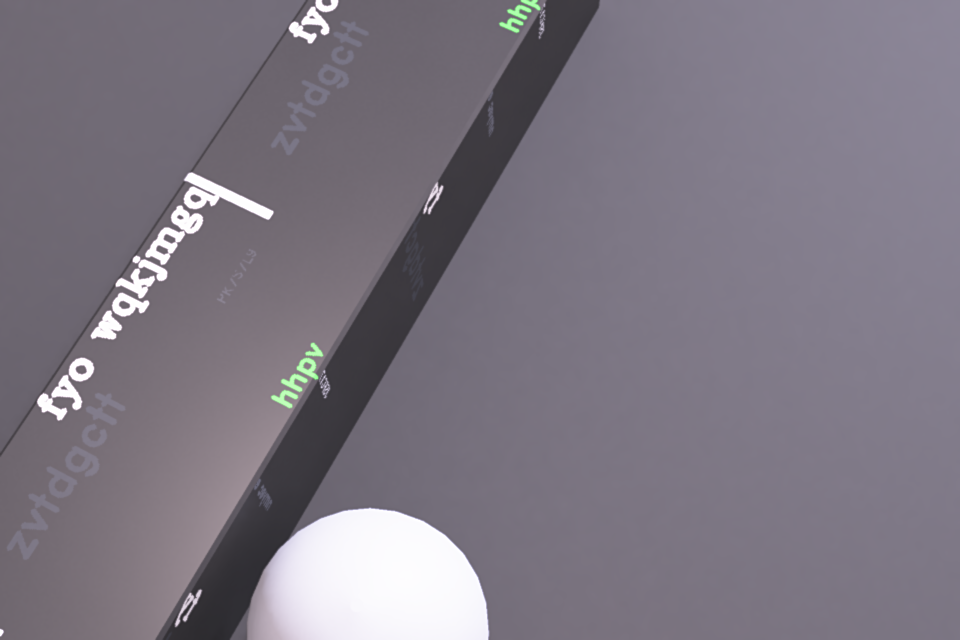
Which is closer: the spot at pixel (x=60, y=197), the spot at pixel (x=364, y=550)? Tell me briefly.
The spot at pixel (x=364, y=550) is in front.
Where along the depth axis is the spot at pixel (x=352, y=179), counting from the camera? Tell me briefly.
It's roughly 27.2 centimetres from the lens.
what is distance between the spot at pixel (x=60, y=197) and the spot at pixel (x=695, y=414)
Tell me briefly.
14.4 centimetres
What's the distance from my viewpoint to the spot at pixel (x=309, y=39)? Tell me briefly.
It's about 28.4 centimetres away.
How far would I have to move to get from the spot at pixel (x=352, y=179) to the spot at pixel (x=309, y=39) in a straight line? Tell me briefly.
About 3.2 centimetres apart.
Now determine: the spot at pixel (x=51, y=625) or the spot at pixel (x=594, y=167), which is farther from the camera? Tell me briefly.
Farther: the spot at pixel (x=594, y=167)
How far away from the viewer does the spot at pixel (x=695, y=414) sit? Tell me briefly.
Roughly 29.7 centimetres from the viewpoint.
